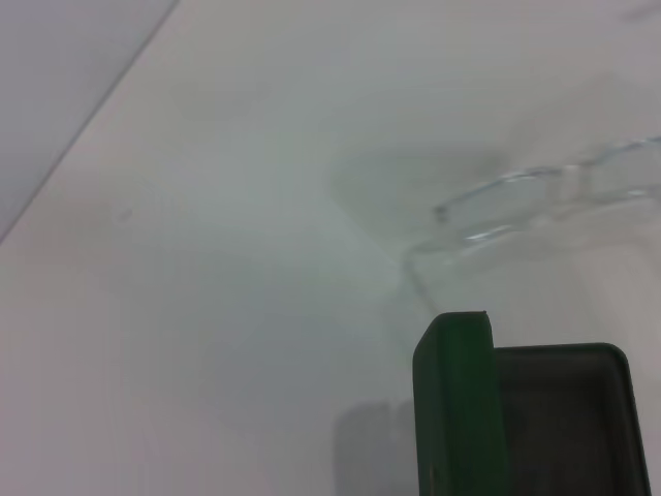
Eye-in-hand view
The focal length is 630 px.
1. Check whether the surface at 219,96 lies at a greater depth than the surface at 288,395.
Yep
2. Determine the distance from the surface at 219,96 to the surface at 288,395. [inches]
8.3 in
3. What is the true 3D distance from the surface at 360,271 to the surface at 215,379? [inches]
3.9 in
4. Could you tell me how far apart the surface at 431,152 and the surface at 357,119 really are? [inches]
2.1 in
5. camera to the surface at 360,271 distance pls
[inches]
14.0 in
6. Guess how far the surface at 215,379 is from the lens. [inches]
13.5 in
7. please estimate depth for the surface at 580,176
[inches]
14.2 in
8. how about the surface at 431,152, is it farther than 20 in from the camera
Nope
